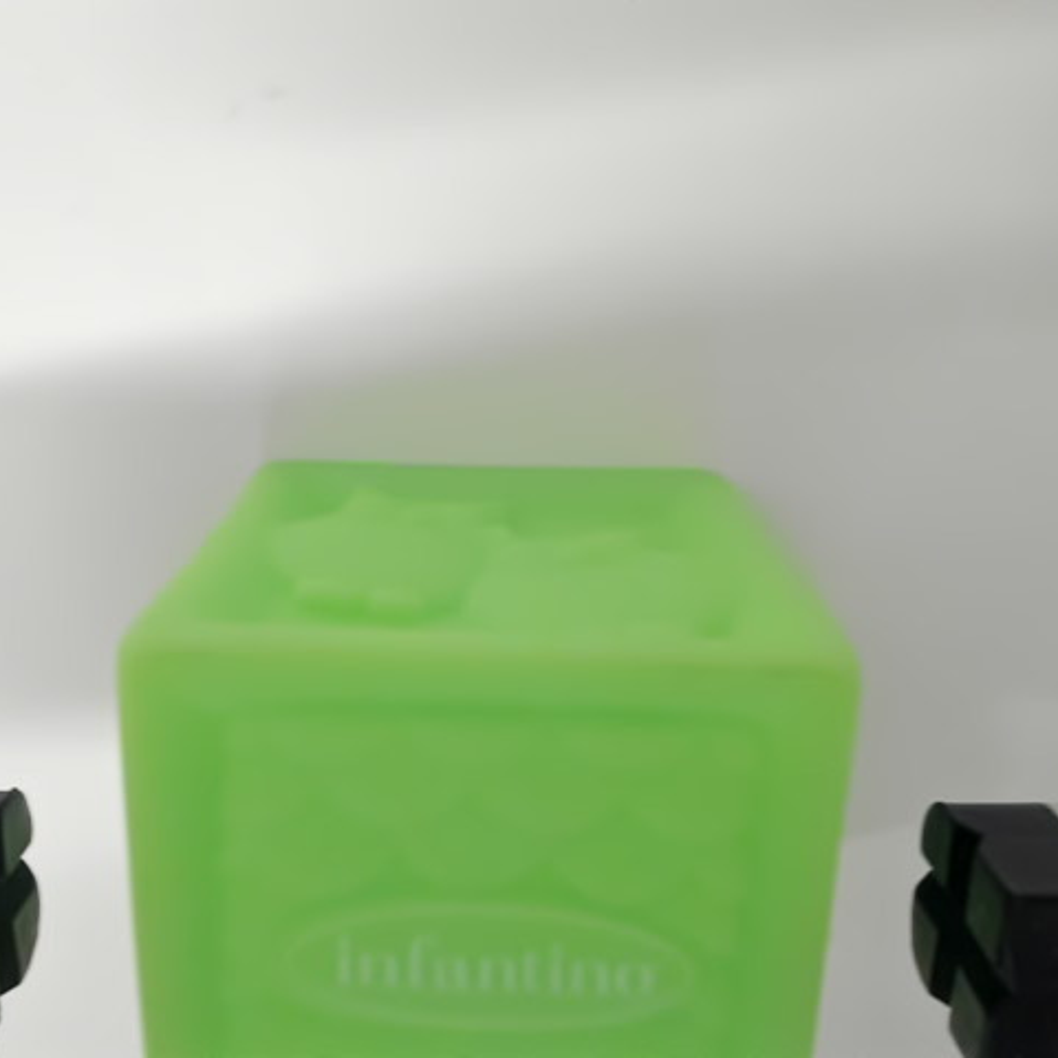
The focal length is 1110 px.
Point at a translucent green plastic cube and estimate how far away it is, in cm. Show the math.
Location: (490, 739)
Endpoints: (126, 760), (847, 760)
Size in the image = 847 − 126 = 721 px
True size ≈ 5.3 cm
Depth = focal length × true size / size in the image = 1110 × 5.3 / 721 = 8.2 cm
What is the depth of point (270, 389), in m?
0.128
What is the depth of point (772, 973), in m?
0.087
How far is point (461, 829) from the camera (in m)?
0.084
